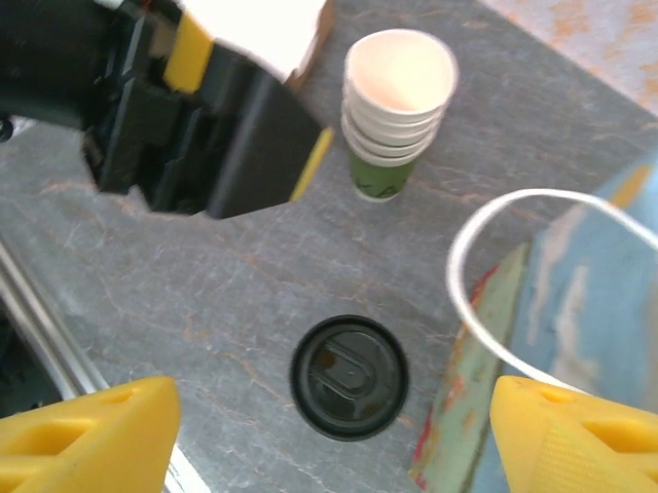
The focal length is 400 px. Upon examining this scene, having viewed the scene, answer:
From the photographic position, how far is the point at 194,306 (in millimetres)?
422

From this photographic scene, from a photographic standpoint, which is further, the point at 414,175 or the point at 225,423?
the point at 414,175

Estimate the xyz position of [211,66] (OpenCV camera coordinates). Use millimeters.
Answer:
(-42, -61, 137)

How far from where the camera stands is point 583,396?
7.8 cm

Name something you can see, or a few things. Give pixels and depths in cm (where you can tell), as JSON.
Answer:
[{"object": "patterned paper bag", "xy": [576, 298]}, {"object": "round black lid", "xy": [349, 377], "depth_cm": 28.5}]

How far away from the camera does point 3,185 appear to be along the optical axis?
18.76 inches

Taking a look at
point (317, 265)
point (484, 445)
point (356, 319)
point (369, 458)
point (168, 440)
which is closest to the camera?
point (168, 440)

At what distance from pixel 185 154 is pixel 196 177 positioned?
14 mm

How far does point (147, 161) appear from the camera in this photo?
0.14 meters

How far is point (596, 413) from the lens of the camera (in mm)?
71

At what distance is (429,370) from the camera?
1.314 feet

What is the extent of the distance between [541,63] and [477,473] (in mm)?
545

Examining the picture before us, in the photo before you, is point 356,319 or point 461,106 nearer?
point 356,319

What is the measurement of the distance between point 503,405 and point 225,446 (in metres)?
0.35

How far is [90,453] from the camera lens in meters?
0.06

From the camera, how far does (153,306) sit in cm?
42.2

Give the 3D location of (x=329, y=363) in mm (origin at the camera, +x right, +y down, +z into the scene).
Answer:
(-3, 86, 288)

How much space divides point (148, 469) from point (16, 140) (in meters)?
0.58
